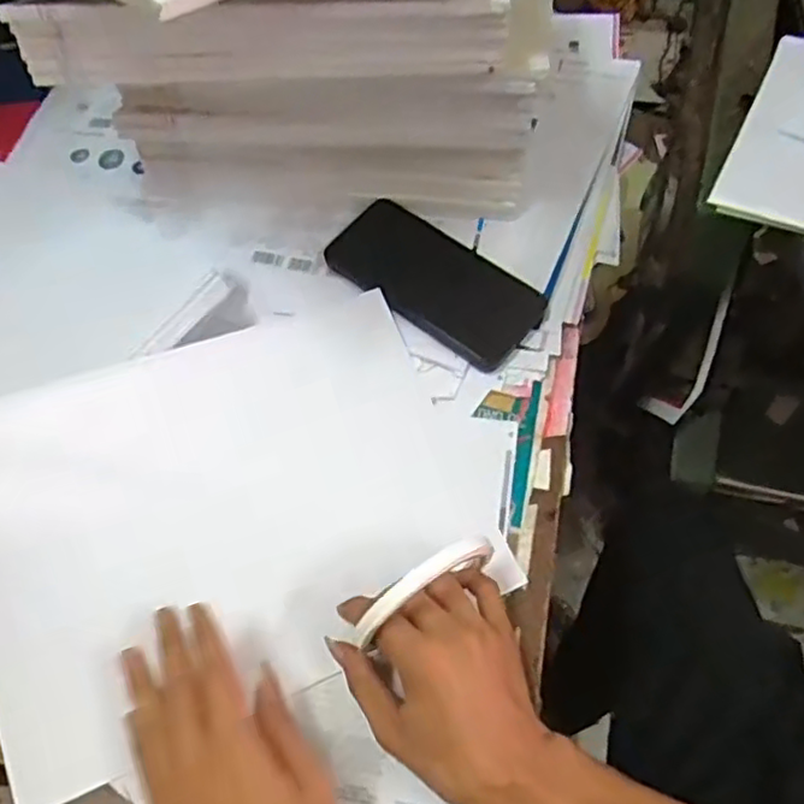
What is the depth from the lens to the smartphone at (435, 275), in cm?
54.2
